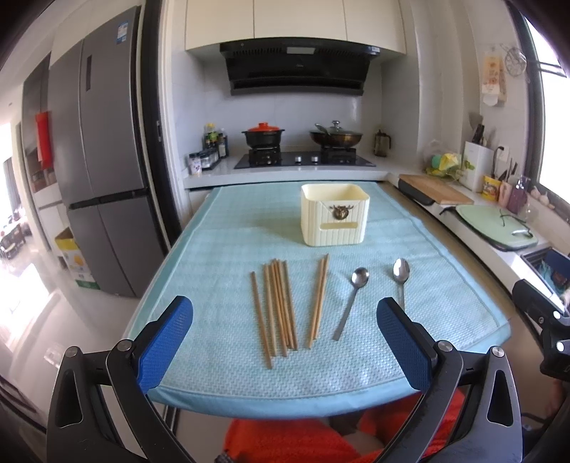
Q: Quick one: depth of pixel [399, 96]? [centimetres] Answer in a sentence.
A: Pixel [399, 96] sits 103.8 centimeters from the camera.
Q: quick check: pixel [376, 72] or pixel [226, 307] closer to cam? Answer in a sentence.
A: Of pixel [376, 72] and pixel [226, 307], the one in front from the camera's view is pixel [226, 307].
Q: the depth at pixel [167, 343]? [centimetres] Answer in a sentence.
A: From the lens, pixel [167, 343] is about 7.9 centimeters away.
Q: What depth would a depth sensor at the camera report for pixel [403, 114]? [centimetres] Answer in a sentence.
A: The distance between the camera and pixel [403, 114] comes out to 106.0 centimeters.
Q: What depth would a depth sensor at the camera report for pixel [389, 151]? [centimetres] Answer in a sentence.
A: The distance from the camera to pixel [389, 151] is 131.2 centimeters.
Q: Depth reading at pixel [200, 68]? [centimetres] Answer in a sentence.
A: Pixel [200, 68] appears at a camera distance of 104.7 centimeters.
